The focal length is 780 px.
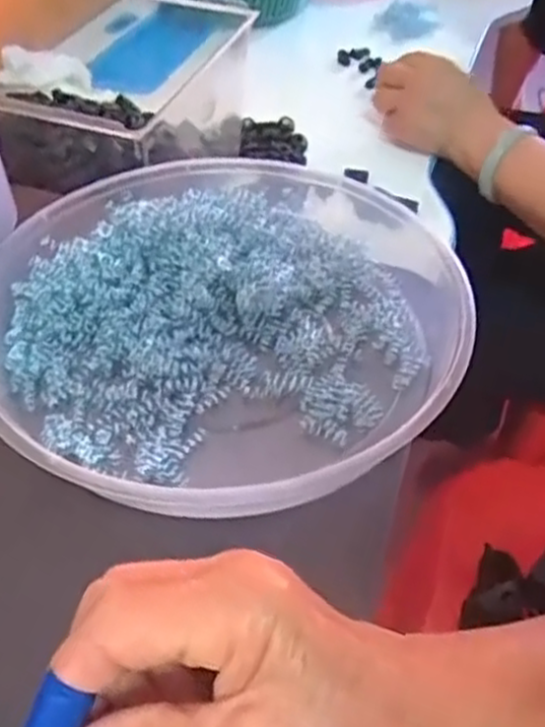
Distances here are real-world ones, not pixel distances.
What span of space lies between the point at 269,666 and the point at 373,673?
1.25 inches

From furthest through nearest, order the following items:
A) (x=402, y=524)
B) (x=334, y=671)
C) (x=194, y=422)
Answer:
(x=402, y=524) → (x=194, y=422) → (x=334, y=671)

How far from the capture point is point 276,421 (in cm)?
36.6

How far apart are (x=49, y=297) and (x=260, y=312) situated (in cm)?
10.8

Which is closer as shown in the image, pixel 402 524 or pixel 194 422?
pixel 194 422

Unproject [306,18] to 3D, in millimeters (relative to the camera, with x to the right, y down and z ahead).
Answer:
(41, -410, 904)

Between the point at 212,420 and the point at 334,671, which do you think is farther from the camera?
the point at 212,420

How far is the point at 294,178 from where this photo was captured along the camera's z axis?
1.486 ft

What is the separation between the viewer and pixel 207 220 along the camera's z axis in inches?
16.70

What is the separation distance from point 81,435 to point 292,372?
10.2 cm

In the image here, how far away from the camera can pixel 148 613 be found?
22.2cm

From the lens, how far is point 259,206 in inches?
17.27

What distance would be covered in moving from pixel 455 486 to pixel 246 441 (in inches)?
15.31

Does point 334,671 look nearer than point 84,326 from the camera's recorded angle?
Yes

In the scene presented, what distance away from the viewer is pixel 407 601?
674mm

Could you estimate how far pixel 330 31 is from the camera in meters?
0.901

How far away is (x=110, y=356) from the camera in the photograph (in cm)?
38.5

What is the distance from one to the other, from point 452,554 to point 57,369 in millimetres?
427

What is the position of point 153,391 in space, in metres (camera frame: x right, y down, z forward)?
(-0.056, 0.013, 0.368)

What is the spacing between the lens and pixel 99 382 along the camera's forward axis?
375mm

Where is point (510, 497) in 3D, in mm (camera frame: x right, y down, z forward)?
(210, 119, 683)

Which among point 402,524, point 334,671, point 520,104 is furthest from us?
point 520,104
